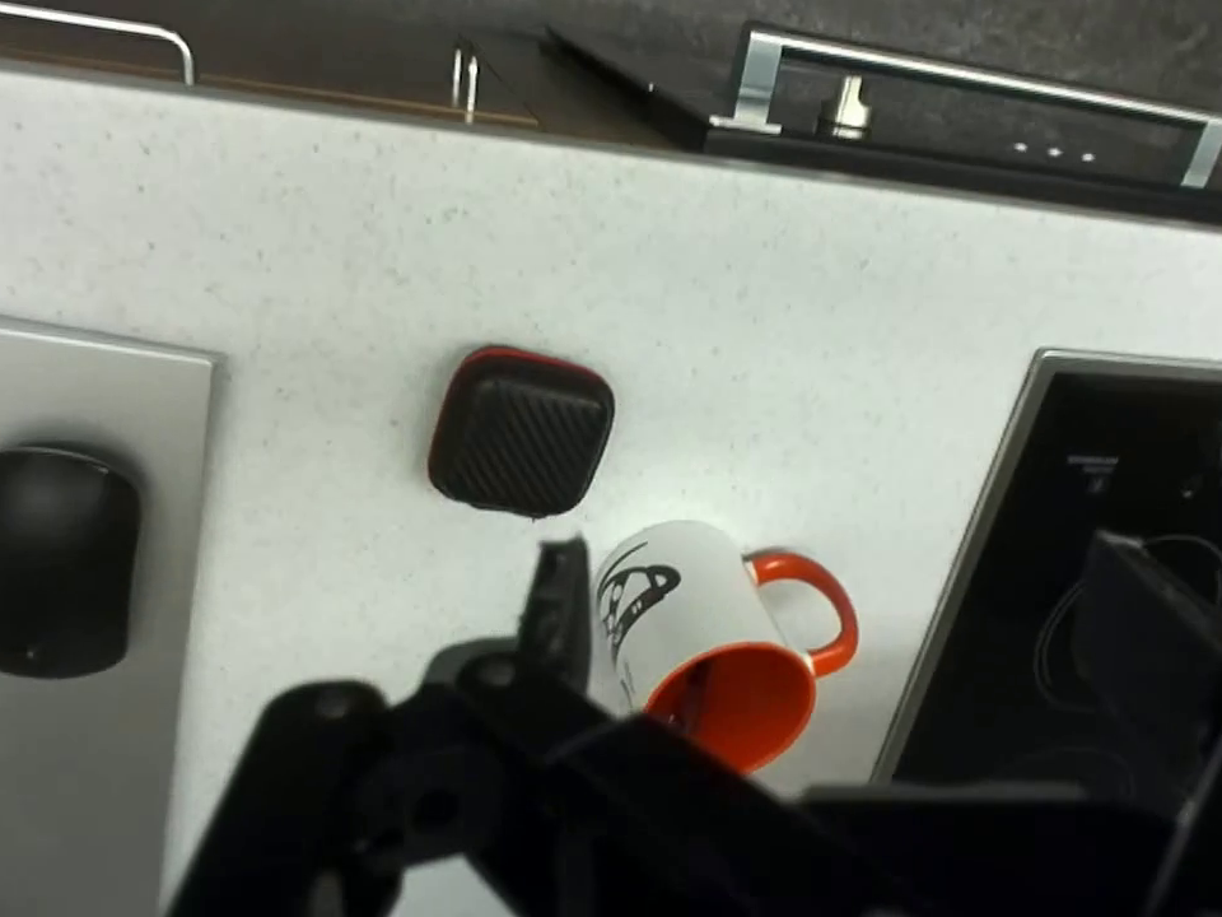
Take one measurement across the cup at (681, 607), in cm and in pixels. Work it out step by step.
Real span ≈ 12.1 cm
Edges: (604, 560), (815, 690)
Apparent span = √((815 − 604)² + (690 − 560)²) = 248 px
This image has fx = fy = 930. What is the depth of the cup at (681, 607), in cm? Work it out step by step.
Depth = focal length × real span / apparent span = 930 × 12.1 / 248 = 45.4 cm
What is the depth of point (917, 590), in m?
0.544
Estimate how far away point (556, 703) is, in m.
0.110
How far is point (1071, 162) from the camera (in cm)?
65.4
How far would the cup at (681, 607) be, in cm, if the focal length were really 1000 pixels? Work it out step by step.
Depth = focal length × real span / apparent span = 1000 × 12.1 / 248 = 48.8 cm
